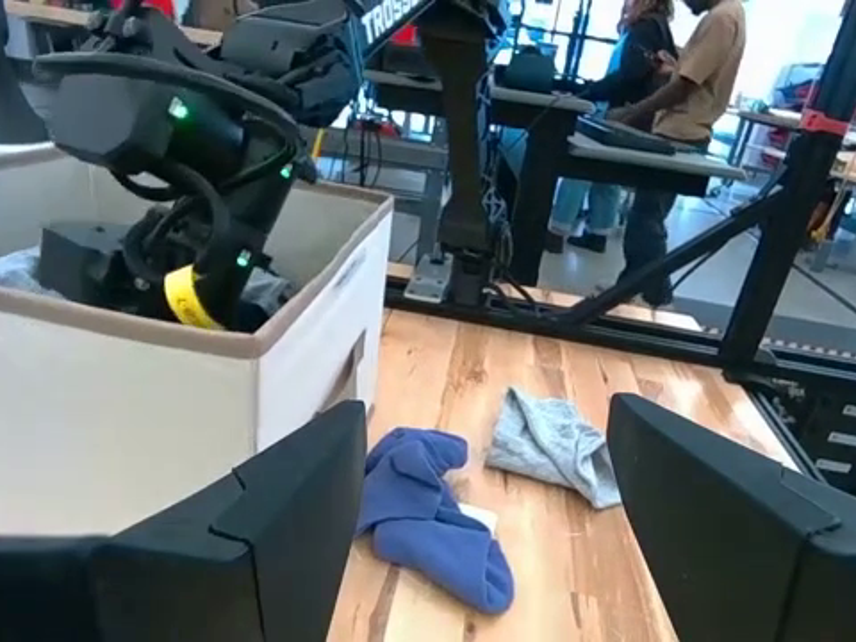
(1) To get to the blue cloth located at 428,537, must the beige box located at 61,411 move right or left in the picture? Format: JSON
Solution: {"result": "right"}
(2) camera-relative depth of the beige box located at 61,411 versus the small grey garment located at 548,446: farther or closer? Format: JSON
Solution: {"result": "closer"}
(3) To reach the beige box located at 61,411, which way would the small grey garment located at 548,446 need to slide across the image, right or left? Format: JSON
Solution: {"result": "left"}
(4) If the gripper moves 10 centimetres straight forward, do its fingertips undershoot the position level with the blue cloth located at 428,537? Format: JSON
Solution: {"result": true}
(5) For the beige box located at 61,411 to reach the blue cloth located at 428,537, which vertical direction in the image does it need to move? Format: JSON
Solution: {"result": "down"}
